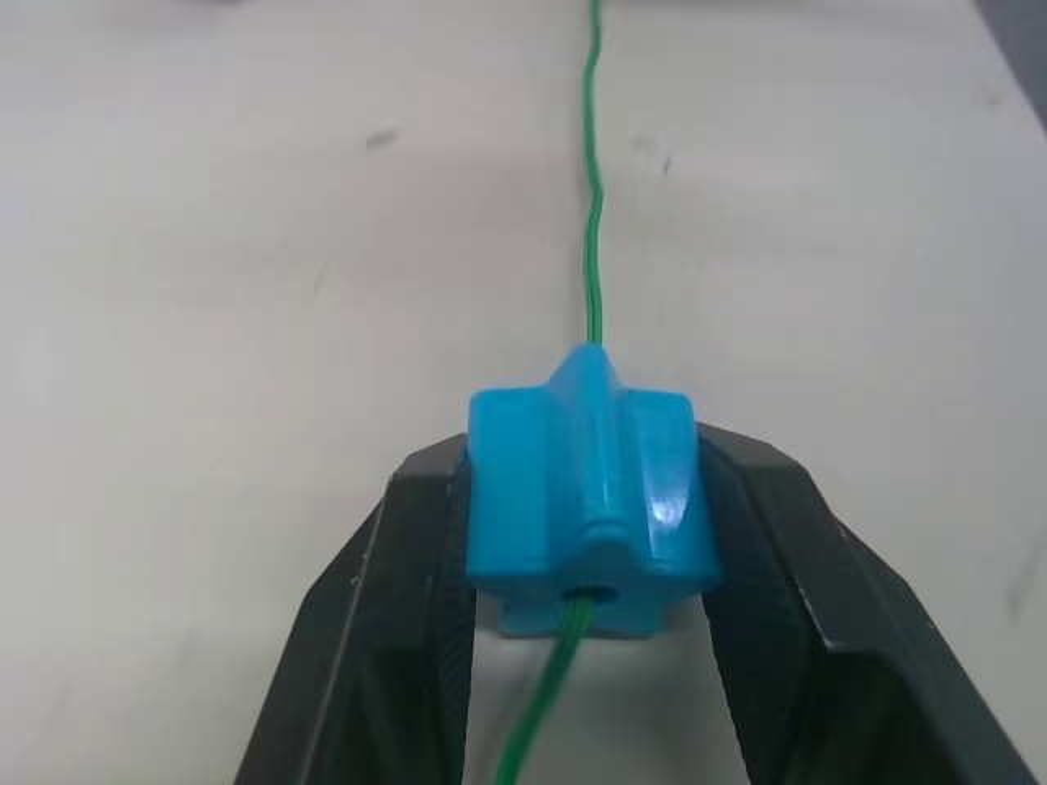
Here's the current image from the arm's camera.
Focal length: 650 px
Query: Is the bright blue block small enough across to fit a 0.05 m opening? Answer yes or no.
Result: Yes
